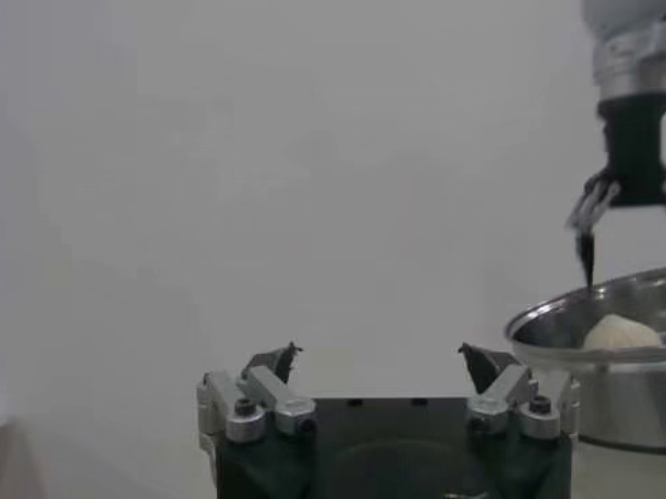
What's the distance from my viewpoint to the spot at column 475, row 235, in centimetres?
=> That's 67.2 centimetres.
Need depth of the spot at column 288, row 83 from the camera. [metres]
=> About 0.654 metres.
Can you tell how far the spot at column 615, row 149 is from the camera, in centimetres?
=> 41.3 centimetres or so.
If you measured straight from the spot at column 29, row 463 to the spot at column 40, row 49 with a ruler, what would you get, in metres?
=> My estimate is 0.591 metres.
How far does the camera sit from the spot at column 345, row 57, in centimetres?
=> 65.6 centimetres.
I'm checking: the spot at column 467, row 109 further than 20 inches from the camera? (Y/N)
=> Y
